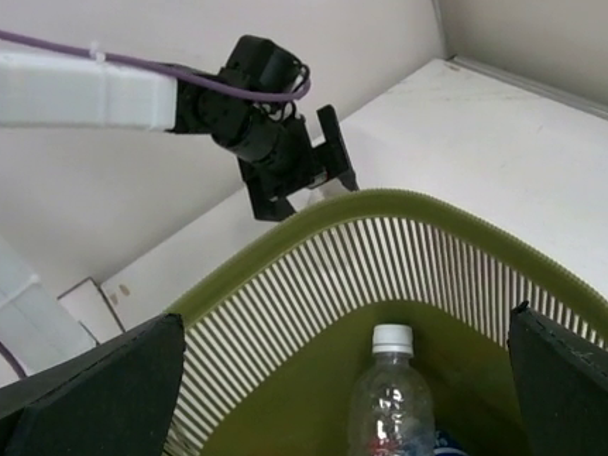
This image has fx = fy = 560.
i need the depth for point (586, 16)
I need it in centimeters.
75.9
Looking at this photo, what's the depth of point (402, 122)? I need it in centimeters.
90.3
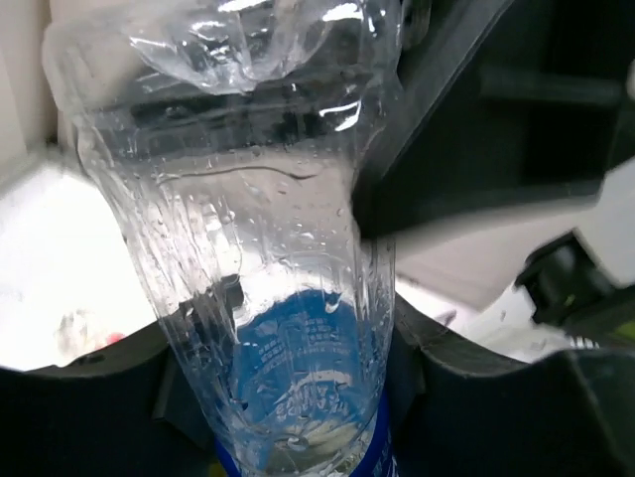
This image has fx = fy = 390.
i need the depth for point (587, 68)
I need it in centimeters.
9.3
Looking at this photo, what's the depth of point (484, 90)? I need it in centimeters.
7.3
